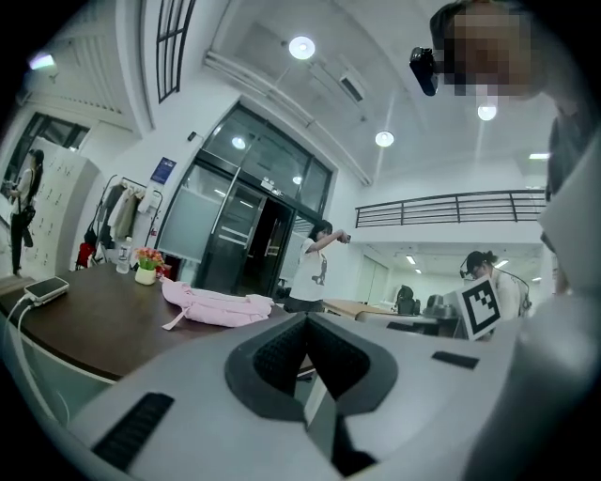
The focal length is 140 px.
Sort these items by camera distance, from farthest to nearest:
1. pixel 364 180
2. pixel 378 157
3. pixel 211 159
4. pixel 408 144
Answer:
pixel 364 180 → pixel 378 157 → pixel 408 144 → pixel 211 159

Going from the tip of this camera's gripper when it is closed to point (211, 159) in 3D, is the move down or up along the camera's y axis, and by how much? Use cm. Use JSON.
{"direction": "up", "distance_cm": 172.0}

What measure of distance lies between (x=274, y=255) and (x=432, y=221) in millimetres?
4165

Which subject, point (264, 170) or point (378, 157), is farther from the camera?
point (378, 157)

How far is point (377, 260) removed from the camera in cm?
606.0

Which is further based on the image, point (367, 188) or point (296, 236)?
point (367, 188)

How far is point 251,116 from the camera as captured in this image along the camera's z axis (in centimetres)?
286.5

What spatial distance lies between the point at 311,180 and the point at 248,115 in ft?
8.32

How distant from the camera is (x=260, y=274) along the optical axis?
361.9cm

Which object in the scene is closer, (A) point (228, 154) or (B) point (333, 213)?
(A) point (228, 154)

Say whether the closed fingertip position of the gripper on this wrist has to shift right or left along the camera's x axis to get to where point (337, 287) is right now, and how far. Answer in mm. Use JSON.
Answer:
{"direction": "right", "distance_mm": 1074}

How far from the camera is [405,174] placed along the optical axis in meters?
3.80

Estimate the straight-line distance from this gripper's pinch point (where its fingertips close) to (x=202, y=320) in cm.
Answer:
57.5

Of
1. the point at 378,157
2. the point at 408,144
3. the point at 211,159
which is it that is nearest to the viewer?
the point at 211,159

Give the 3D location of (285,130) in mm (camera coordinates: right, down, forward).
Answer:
(-461, -3076, 3295)

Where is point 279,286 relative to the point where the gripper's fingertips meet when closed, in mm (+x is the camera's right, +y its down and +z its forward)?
(-601, 1062, 3381)

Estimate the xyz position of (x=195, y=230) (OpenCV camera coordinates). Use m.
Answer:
(-2.027, -0.219, 2.324)

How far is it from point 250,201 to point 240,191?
29.9 cm

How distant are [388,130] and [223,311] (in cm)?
486.2

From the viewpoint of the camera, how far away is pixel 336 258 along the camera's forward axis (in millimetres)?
4201

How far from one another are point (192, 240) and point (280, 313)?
96.13 inches

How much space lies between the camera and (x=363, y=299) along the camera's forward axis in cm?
558.2

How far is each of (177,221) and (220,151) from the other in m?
1.71

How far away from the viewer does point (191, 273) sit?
7.505 ft

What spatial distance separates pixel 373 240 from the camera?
153.71 inches

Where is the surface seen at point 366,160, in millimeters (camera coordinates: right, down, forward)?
(2157, -2774, 4182)

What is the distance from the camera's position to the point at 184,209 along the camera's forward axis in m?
2.18
